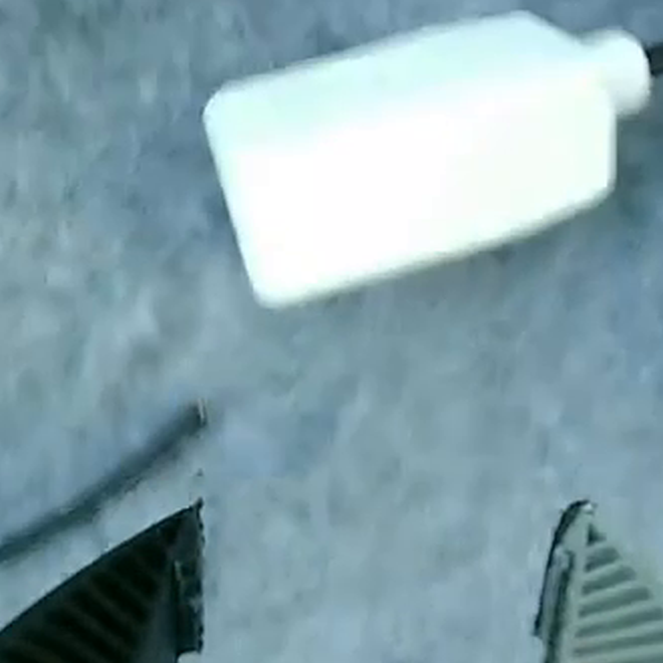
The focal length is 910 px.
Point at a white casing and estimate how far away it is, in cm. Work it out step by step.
Pixel: (406, 151)
Opposite edges: (227, 202), (648, 86)
Apparent span = √((648 - 227)² + (202 - 86)²) = 437 px
Real span ≈ 5.7 cm
Distance from the camera = focal length · real span / apparent span = 910 · 5.7 / 437 = 11.9 cm
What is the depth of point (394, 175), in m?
0.11
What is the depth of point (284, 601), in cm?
18.3
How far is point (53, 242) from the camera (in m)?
0.14
